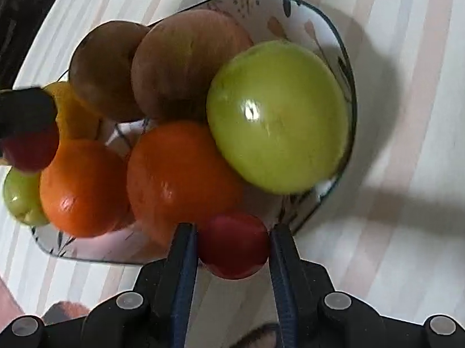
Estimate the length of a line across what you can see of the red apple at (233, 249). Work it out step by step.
Actual size ≈ 2.4 cm
Opposite edges: (231, 212), (236, 279)
Size in the image = √((236 - 231)² + (279 - 212)²) = 67 px
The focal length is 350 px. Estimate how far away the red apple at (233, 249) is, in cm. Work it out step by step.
Distance from the camera = focal length × actual size / size in the image = 350 × 2.4 / 67 = 12.5 cm
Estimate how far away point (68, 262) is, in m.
0.259
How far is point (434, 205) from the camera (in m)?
0.144
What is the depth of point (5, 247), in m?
0.322
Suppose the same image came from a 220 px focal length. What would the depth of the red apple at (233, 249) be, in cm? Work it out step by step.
Distance from the camera = focal length × actual size / size in the image = 220 × 2.4 / 67 = 7.9 cm
